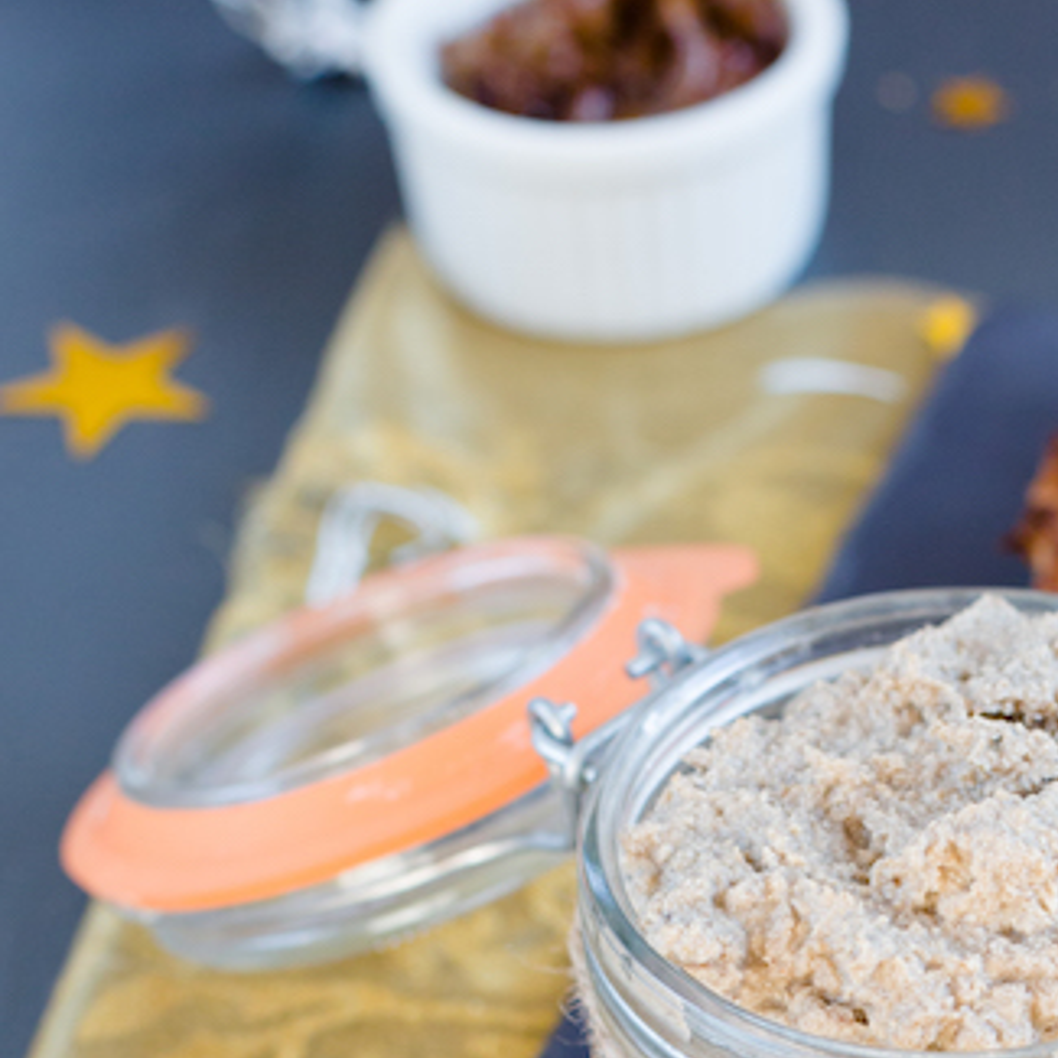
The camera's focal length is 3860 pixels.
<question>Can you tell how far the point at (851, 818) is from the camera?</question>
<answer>43.8 centimeters</answer>
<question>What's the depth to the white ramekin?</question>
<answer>62.0 centimeters</answer>
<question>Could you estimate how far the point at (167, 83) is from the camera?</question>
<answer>71.6 centimeters</answer>
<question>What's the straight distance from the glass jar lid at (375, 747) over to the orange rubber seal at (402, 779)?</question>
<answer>0.7 centimeters</answer>
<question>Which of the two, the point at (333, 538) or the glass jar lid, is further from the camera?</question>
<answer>the point at (333, 538)</answer>
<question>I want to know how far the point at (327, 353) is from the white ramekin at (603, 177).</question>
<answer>6.3 centimeters</answer>
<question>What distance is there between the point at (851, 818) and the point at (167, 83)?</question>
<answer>34.3 centimeters</answer>
